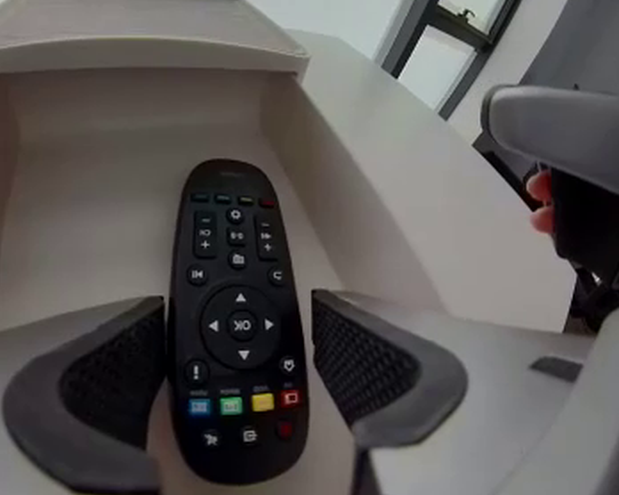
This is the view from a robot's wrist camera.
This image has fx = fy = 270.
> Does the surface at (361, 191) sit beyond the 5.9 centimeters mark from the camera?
yes
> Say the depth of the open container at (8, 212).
8.3 centimeters
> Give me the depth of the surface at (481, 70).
143.8 centimeters
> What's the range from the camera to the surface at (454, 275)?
21.7 centimeters
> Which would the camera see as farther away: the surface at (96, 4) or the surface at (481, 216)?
the surface at (481, 216)
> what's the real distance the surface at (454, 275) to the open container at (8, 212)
29.7 centimeters
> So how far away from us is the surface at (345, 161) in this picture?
13.7 centimeters
